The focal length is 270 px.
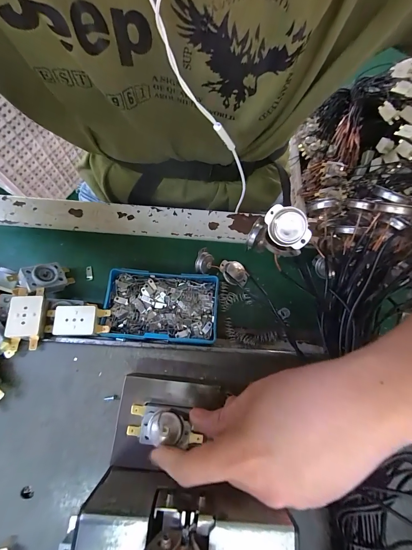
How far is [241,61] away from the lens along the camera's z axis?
18.8 centimetres

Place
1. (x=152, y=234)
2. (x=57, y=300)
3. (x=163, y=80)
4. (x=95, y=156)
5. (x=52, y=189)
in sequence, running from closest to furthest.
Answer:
(x=163, y=80) < (x=57, y=300) < (x=152, y=234) < (x=95, y=156) < (x=52, y=189)

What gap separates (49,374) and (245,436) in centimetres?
18.8

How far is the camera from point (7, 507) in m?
0.219

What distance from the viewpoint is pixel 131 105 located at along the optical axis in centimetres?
22.6

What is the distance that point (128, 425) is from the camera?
0.215m

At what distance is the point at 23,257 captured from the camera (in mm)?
305

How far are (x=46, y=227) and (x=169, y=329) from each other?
0.625 ft

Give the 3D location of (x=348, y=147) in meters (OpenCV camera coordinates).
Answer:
(0.348, -0.310, 0.656)

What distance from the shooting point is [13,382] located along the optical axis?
0.243 meters

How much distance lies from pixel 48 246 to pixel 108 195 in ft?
0.362

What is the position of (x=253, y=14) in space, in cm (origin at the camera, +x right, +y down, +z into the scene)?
(2.9, -16.0, 16.6)

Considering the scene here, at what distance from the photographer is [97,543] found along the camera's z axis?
0.490 ft

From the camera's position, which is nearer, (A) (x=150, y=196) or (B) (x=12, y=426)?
(B) (x=12, y=426)

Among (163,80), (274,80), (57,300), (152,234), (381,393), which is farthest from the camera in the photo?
(152,234)

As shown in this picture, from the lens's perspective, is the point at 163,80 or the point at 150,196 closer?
the point at 163,80

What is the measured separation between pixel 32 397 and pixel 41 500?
0.266ft

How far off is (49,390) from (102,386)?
0.152 feet

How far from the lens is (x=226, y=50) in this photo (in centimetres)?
18.3

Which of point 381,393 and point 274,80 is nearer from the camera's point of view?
point 381,393

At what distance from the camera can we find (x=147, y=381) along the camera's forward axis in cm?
22.7

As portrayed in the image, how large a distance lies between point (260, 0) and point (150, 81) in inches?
3.90

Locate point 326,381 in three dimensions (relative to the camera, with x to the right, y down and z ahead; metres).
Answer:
(0.068, 0.060, 0.152)
